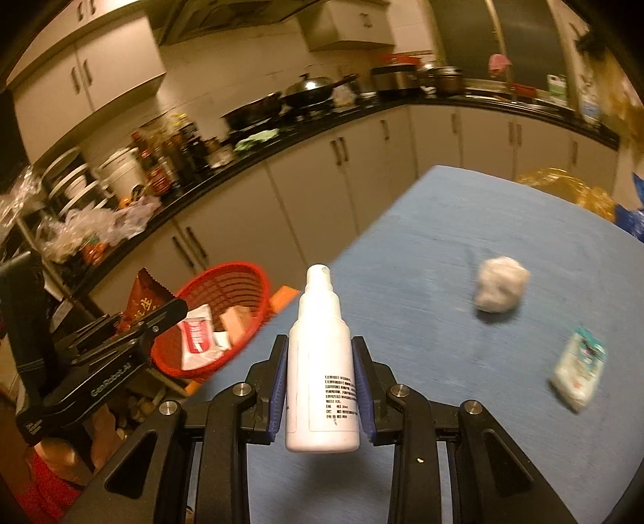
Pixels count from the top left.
**Question:** If this image were shown on a transparent display and viewed from its front, is the white spray bottle @ (x=322, y=362) to the left or right of the red-and-white packet @ (x=196, y=336)?
**Answer:** right

**Question:** Judging sizes from this photo as if everything were the same distance away, would you overestimate or underestimate the size of the red-and-white packet @ (x=196, y=336) relative to the white spray bottle @ (x=322, y=362)?
**Answer:** underestimate

**Question:** If the two objects switched spots, which would shift right in the camera's view, the crumpled white wad @ (x=500, y=290) or the white spray bottle @ (x=322, y=362)?
**Answer:** the white spray bottle

**Question:** Using column numbers that increase to the right, is the column of the red-and-white packet @ (x=196, y=336) the smaller number compared with the crumpled white wad @ (x=500, y=290)?
**Answer:** yes

**Question:** In the OpenGL convention, where the camera looks down the negative z axis, which object has a z value nearer to zero, the white spray bottle @ (x=322, y=362) or the red-and-white packet @ (x=196, y=336)?
**Answer:** the white spray bottle

